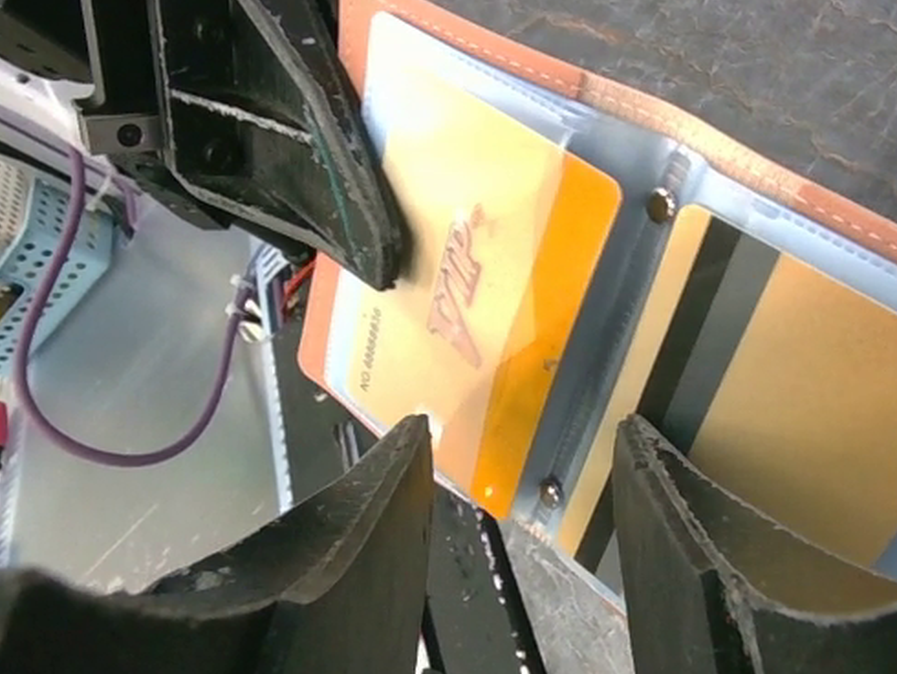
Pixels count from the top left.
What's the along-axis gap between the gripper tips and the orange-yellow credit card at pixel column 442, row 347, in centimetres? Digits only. 2.2
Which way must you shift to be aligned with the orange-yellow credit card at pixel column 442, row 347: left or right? left
